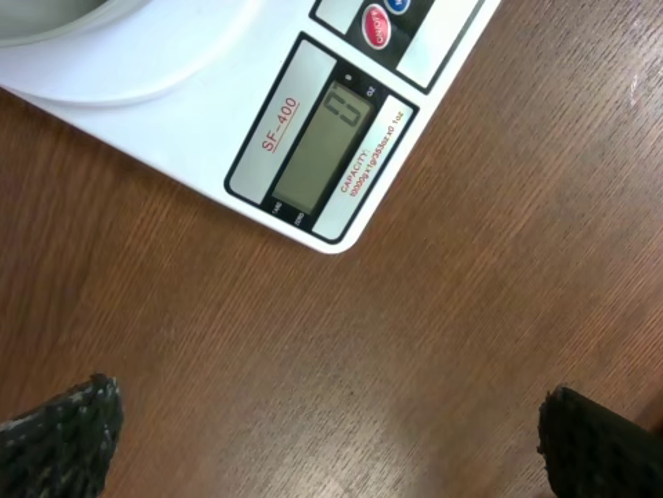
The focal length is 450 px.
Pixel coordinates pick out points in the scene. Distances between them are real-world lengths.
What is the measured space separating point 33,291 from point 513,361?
244 mm

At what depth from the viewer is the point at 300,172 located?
0.185m

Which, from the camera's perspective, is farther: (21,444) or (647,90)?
(647,90)

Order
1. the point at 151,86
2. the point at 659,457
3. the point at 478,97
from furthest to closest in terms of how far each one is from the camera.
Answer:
the point at 478,97 → the point at 151,86 → the point at 659,457

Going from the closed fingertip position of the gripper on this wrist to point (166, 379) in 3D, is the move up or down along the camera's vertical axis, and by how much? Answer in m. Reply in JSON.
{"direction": "down", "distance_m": 0.033}

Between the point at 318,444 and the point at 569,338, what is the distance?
0.147m

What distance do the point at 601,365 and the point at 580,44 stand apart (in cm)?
16.4

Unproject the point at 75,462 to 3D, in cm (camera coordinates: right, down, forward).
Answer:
(-4.7, 3.9, 8.3)

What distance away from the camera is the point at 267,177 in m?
0.184

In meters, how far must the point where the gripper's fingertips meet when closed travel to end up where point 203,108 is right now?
0.126

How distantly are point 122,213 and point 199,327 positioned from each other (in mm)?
65

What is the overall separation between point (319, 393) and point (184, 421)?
0.074m

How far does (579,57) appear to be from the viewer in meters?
0.195

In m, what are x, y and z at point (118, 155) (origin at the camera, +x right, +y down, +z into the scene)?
(-0.094, -0.041, 0.199)

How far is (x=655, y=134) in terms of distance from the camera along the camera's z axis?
20.6 centimetres

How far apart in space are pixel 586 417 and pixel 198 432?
21.0 cm

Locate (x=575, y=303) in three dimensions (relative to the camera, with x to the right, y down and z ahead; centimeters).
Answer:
(12.6, 2.8, 22.9)

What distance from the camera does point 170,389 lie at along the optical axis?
23.3 cm

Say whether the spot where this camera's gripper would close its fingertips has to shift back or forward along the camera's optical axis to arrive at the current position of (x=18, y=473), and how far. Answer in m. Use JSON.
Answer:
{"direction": "back", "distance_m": 0.027}

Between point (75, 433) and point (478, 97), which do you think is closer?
point (75, 433)

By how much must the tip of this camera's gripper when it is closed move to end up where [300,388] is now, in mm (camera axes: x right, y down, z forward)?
(-17, 39, 141)

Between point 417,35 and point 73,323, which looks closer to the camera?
point 417,35

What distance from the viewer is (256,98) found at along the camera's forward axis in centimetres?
17.3

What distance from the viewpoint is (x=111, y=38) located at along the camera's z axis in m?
0.152

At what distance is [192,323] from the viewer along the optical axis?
0.223 m

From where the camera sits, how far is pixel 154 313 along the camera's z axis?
0.221 metres

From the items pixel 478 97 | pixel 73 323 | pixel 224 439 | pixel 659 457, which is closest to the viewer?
pixel 659 457
